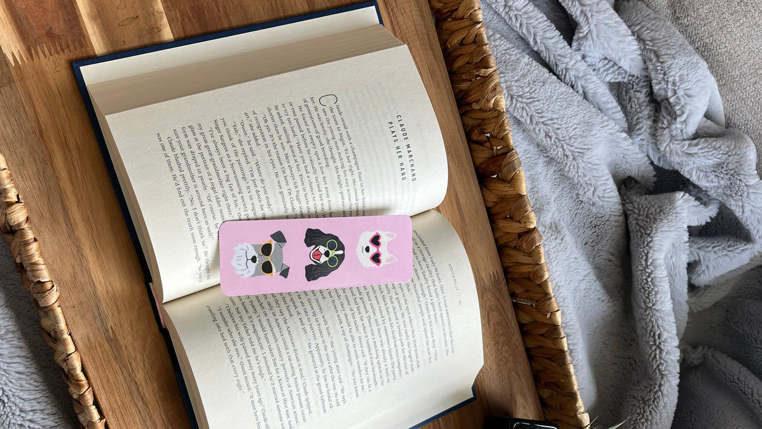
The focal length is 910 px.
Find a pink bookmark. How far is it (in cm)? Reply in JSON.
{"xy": [314, 253], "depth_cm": 66.4}
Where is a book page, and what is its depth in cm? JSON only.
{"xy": [278, 157], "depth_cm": 65.3}
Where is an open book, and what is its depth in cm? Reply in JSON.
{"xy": [297, 167], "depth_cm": 65.7}
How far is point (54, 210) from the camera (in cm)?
63.0
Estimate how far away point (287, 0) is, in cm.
71.5
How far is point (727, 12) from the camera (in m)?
0.914
